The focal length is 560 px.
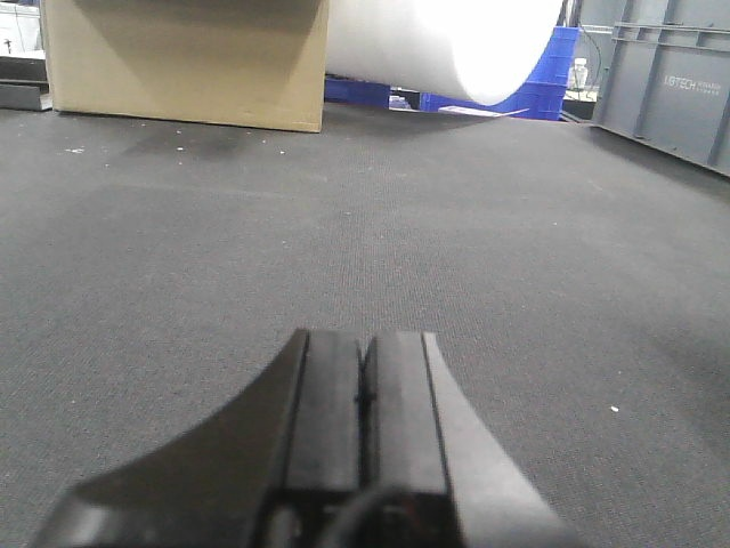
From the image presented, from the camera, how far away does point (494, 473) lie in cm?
7.3

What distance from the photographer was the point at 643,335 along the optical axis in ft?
1.403

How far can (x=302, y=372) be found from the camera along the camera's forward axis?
0.096m

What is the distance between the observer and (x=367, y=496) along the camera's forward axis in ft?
0.238

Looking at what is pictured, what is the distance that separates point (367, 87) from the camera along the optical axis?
4.376 feet

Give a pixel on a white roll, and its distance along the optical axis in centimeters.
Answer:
[445, 46], 102.5 centimeters

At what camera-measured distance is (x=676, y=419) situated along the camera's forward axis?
13.19 inches

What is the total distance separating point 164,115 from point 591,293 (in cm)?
74.6

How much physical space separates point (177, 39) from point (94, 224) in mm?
496

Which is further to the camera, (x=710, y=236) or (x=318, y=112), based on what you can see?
(x=318, y=112)

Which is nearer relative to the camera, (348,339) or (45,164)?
(348,339)

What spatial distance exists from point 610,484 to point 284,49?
828mm

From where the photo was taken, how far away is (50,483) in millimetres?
251

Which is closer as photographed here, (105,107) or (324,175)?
(324,175)

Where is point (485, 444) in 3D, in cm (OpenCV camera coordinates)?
(1.9, 2.8, 8.0)

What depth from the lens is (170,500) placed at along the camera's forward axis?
0.198 ft

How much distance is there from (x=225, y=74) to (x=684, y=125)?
0.807 m

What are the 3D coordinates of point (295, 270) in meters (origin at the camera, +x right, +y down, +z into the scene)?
(-0.047, 0.018, 0.476)
